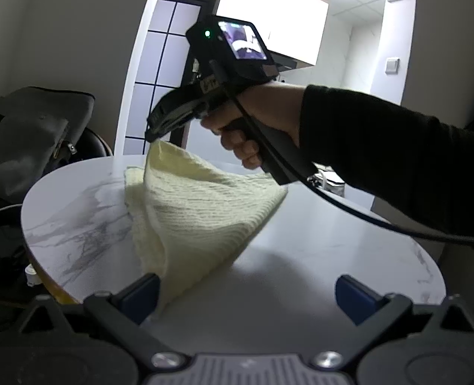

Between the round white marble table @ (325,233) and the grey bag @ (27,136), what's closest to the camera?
The round white marble table.
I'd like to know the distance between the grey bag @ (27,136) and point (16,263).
33.8cm.
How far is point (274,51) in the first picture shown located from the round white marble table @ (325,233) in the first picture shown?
224.1cm.
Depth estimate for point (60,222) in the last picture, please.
20.9cm.
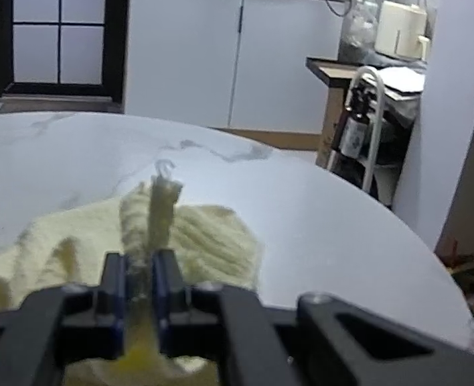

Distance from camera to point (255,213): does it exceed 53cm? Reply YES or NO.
NO.
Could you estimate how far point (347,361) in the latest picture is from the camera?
7.5cm.
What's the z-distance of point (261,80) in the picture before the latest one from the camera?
24.7cm.
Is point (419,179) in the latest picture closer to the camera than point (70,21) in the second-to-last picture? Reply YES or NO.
NO.
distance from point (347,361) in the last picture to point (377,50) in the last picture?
236.2cm.
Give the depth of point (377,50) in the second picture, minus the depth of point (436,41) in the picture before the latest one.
119.8cm.
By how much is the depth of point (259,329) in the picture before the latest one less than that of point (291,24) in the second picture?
195.6cm.
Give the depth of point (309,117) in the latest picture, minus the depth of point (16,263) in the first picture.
190.6cm.
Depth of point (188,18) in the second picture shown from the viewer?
200.0cm.
